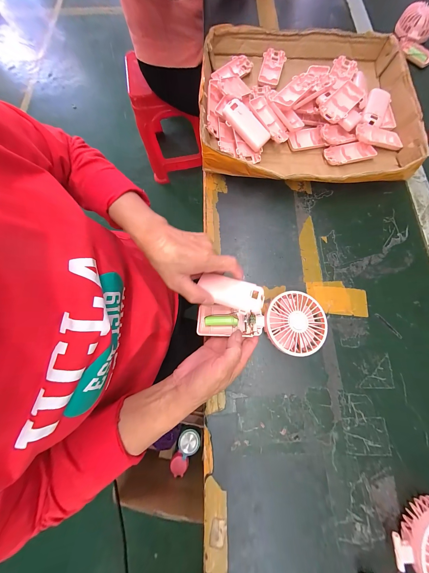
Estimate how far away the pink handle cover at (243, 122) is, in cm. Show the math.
Opposite edges: (226, 103), (263, 145)
Real span ~ 10.3 cm
Apparent span = sqrt((263 - 226)**2 + (145 - 103)**2) = 56 px
Focal length ~ 210 px
Depth = focal length * real span / apparent span = 210 * 10.3 / 56 = 38.6 cm
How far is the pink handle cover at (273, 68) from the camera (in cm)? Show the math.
Opposite edges: (279, 50), (271, 87)
Real span ~ 8.6 cm
Apparent span = sqrt((279 - 271)**2 + (87 - 50)**2) = 38 px
Depth = focal length * real span / apparent span = 210 * 8.6 / 38 = 47.5 cm
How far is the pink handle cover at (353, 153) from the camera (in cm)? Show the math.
Opposite edges: (324, 157), (375, 148)
Real span ~ 10.2 cm
Apparent span = sqrt((375 - 324)**2 + (157 - 148)**2) = 52 px
Depth = focal length * real span / apparent span = 210 * 10.2 / 52 = 41.2 cm
